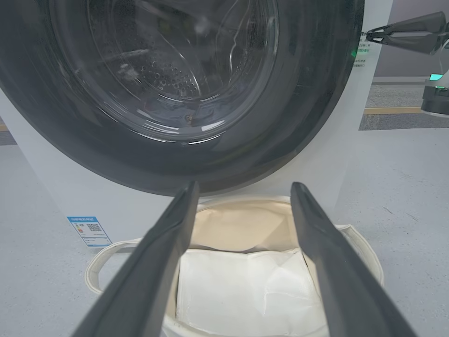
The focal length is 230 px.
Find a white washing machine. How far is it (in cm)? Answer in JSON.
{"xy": [158, 94], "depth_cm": 42.9}
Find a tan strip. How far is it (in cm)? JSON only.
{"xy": [400, 109], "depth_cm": 108.7}
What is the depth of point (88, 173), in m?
0.419
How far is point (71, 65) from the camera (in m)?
0.324
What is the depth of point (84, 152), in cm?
34.8
